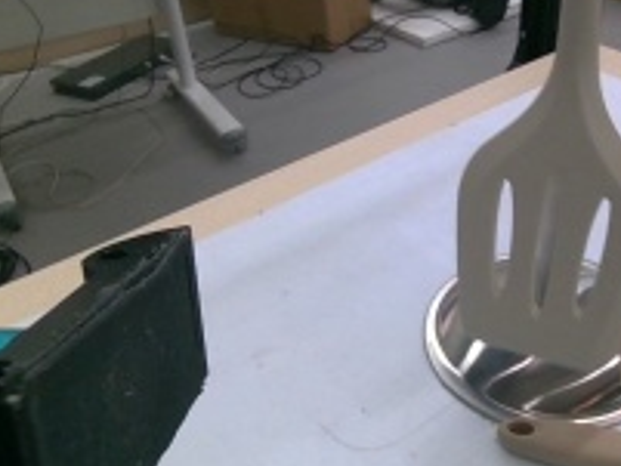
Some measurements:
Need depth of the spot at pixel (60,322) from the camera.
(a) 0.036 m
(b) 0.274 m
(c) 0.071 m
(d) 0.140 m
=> c
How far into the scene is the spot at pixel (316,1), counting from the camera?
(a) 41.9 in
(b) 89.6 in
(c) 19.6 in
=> b
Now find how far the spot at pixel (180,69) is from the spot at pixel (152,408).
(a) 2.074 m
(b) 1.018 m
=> a
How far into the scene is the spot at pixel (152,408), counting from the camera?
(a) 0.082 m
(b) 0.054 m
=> a
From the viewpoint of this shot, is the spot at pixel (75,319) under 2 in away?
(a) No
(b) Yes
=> a
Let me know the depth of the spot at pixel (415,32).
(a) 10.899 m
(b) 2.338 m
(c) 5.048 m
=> b
